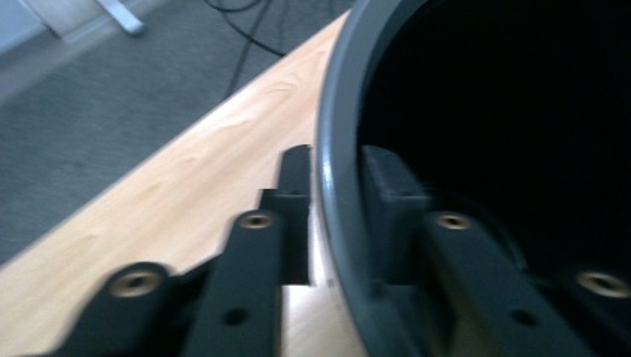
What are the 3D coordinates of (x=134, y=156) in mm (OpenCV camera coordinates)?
(-624, -73, 1115)

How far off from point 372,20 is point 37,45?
173.0 centimetres

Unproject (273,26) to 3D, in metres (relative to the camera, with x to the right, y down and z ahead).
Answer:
(-0.172, -0.641, 1.354)

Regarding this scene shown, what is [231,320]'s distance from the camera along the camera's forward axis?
51mm

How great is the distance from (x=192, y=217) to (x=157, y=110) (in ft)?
3.194

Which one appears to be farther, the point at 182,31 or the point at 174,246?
the point at 182,31

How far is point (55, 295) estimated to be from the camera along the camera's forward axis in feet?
1.130

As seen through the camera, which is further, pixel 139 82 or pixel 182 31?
pixel 182 31

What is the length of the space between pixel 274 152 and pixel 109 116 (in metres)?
1.071

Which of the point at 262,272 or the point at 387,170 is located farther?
the point at 387,170

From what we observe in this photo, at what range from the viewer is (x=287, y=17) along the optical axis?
1374 millimetres

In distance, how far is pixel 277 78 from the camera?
1.492ft

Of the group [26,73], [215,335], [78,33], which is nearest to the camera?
[215,335]

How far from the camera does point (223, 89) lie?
1224 mm

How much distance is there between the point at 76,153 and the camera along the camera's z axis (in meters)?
1.126

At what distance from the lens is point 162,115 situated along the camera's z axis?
1.183 m

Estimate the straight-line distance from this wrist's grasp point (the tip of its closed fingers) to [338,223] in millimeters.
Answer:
24

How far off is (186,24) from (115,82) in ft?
1.261

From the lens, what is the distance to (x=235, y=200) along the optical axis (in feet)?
1.260

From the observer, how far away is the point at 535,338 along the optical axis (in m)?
0.045

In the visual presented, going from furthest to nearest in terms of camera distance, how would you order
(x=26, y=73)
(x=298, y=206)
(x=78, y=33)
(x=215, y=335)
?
(x=78, y=33) → (x=26, y=73) → (x=298, y=206) → (x=215, y=335)

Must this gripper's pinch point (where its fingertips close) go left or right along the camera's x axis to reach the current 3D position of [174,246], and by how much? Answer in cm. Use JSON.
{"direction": "left", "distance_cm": 16.8}

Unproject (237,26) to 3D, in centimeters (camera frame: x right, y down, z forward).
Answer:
(-32.3, -64.3, 135.7)

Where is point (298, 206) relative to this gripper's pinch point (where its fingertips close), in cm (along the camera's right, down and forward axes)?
(-1.5, 0.0, -3.3)

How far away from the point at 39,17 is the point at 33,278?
1456mm

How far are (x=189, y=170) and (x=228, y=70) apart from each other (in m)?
0.971

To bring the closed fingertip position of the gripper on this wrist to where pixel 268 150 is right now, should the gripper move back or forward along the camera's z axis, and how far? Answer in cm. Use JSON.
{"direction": "forward", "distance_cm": 29.7}
